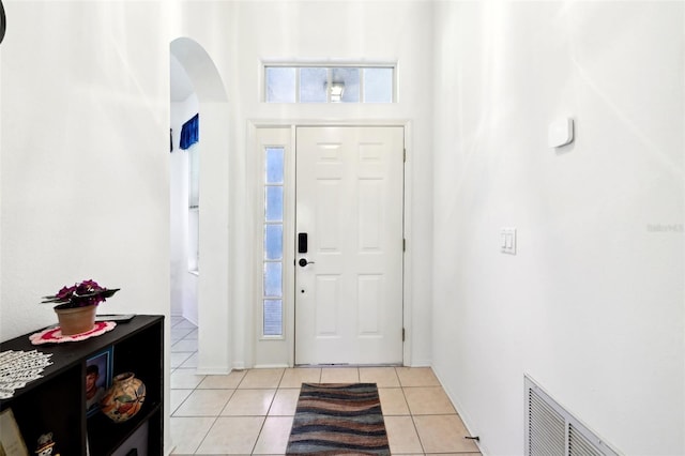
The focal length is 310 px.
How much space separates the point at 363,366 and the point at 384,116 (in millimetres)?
2226

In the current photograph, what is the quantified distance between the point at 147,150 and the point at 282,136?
52.1 inches

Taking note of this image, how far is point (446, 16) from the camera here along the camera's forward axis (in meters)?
2.41

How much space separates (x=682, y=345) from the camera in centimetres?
71

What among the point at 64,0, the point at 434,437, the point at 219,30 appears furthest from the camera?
the point at 219,30

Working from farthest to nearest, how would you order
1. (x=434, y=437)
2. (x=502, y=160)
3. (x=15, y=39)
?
(x=434, y=437), (x=502, y=160), (x=15, y=39)

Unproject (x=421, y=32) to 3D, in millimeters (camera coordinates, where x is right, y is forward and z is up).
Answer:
(698, 2748, 1733)

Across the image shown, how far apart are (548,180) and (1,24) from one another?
182cm

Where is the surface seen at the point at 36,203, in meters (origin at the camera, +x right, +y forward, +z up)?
(-1.00, 1.02, 0.08)

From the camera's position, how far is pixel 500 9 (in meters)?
1.57

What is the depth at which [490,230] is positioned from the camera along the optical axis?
1.67 meters

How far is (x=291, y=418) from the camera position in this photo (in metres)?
2.02

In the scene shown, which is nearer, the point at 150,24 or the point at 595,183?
the point at 595,183

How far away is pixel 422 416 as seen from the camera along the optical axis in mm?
2029

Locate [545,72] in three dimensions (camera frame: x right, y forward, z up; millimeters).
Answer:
(789, 1205, 606)

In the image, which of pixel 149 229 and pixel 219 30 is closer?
pixel 149 229

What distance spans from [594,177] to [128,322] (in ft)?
5.37

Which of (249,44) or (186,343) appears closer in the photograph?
(249,44)

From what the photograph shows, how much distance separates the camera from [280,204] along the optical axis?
2771 mm

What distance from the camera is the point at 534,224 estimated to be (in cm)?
127

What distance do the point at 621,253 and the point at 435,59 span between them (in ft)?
7.81

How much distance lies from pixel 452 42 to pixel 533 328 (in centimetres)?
206

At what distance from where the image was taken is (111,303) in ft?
4.46
